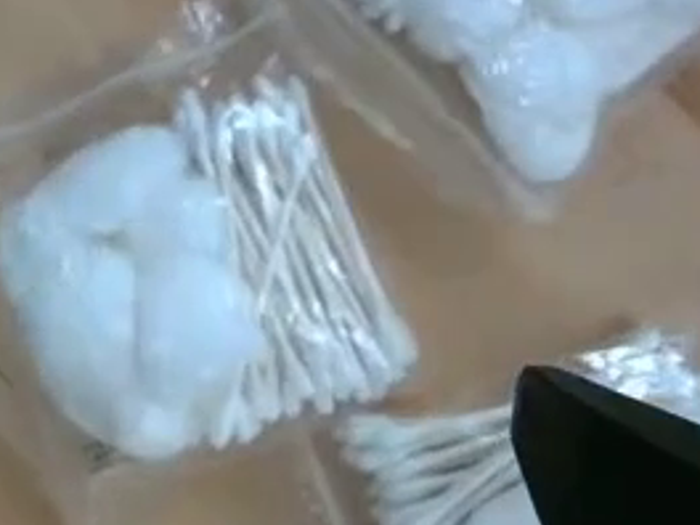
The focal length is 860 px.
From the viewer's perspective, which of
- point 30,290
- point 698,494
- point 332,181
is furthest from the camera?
point 332,181

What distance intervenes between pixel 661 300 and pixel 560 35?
2.66 inches

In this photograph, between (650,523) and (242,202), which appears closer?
(650,523)

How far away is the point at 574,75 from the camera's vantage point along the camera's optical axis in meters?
0.204

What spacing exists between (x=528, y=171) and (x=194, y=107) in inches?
3.08

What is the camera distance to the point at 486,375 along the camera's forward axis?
0.713 ft

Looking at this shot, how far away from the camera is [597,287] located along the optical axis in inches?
8.71

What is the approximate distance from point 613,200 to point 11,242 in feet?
0.471

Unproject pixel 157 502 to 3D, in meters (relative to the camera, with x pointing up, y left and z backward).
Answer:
(-0.059, 0.047, -0.208)

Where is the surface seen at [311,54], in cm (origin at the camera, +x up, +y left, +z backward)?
(5.2, 1.0, -22.0)

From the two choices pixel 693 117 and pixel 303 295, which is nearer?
pixel 303 295

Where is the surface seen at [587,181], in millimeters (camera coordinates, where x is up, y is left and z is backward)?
(19, -55, -223)

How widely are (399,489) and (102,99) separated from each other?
0.119 meters

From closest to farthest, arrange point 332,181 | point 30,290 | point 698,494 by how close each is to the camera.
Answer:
point 698,494 → point 30,290 → point 332,181

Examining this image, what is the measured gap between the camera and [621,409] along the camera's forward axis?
102mm

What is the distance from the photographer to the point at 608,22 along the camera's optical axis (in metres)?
0.204

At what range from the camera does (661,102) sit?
226mm

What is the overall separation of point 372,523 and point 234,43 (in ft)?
0.396

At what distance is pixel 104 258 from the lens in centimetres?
18.7

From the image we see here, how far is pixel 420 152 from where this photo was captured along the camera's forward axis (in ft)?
0.723

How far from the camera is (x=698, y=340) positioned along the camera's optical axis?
222mm

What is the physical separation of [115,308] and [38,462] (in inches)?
2.07

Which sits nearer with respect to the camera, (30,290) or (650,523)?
(650,523)
